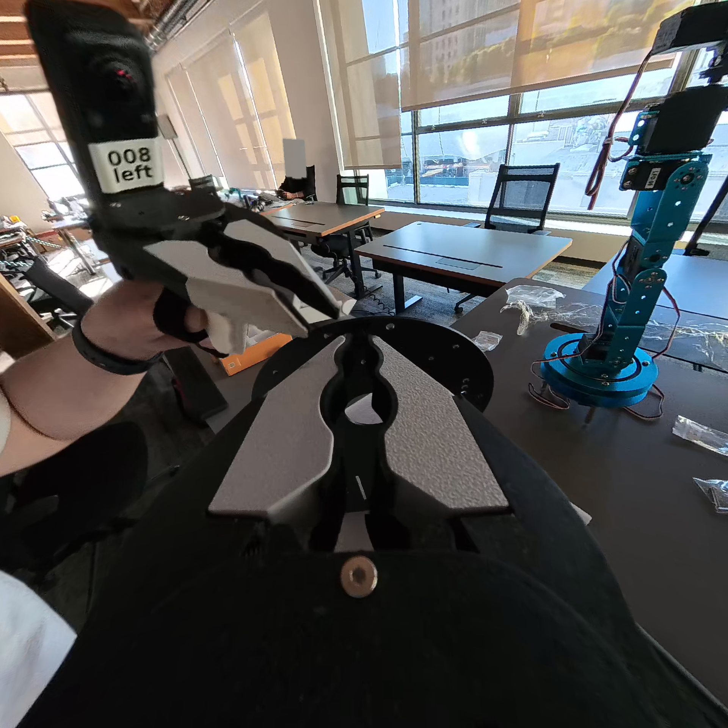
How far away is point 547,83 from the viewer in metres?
2.641

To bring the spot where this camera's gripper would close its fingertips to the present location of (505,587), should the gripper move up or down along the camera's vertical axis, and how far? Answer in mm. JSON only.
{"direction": "down", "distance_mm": 49}

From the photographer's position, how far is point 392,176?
14.348 feet

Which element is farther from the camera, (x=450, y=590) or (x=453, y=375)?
(x=453, y=375)

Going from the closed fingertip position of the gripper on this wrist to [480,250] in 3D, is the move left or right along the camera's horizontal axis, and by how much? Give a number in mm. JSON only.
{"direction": "right", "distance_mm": 741}

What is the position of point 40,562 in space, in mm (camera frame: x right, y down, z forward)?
(-1052, 643, 992)

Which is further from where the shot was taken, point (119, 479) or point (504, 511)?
point (119, 479)

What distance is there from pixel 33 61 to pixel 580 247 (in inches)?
315.64

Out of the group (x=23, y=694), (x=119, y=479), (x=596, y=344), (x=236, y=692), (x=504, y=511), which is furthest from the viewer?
(x=119, y=479)

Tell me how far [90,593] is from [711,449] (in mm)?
2006

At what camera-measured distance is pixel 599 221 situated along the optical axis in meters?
2.940

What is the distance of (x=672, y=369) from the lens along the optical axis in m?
0.465

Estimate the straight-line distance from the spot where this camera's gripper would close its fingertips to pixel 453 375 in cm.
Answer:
6.0

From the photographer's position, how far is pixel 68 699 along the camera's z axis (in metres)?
0.041

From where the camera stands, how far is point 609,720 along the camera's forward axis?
3.7 centimetres

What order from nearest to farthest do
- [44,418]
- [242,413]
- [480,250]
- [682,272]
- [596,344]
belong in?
[242,413] < [44,418] < [596,344] < [682,272] < [480,250]

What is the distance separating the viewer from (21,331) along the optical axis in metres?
2.339

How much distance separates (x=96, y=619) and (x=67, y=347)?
296 millimetres

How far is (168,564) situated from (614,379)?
18.21 inches

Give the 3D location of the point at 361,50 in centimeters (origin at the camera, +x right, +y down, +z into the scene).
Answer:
(-3.4, -370.6, 361.2)

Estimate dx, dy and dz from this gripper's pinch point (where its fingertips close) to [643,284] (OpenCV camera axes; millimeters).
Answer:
(284, -67, 156)

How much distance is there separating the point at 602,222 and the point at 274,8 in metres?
4.843

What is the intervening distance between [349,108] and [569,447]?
16.860 ft

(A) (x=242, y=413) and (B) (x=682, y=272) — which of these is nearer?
(A) (x=242, y=413)

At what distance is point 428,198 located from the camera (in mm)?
4158

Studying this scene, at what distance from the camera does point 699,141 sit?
249 mm

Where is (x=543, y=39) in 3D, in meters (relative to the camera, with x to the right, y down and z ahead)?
(1.503, -2.718, 2.556)
